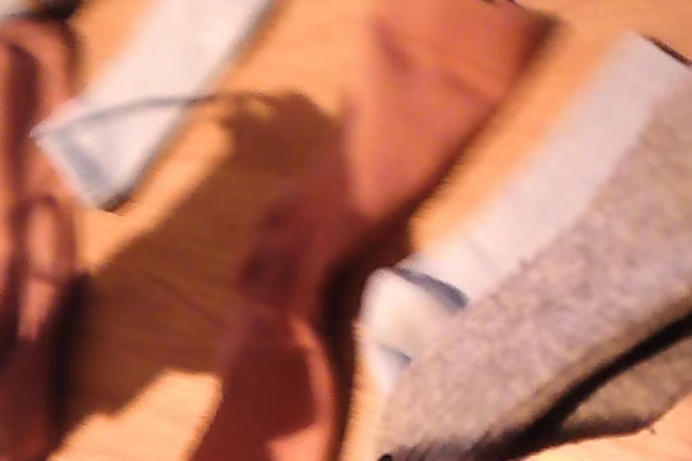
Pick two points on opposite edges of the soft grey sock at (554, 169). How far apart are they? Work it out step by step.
True size ≈ 14.9 cm
Endpoints: (364, 352), (673, 57)
Size in the image = √((673 - 364)² + (352 - 57)²) = 427 px
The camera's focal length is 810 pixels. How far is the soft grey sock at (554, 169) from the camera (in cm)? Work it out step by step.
Depth = focal length × true size / size in the image = 810 × 14.9 / 427 = 28.3 cm
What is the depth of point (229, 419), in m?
0.33
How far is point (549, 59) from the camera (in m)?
0.31
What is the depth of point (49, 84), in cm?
44.3
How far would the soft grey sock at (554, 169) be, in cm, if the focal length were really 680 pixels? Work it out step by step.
Depth = focal length × true size / size in the image = 680 × 14.9 / 427 = 23.7 cm
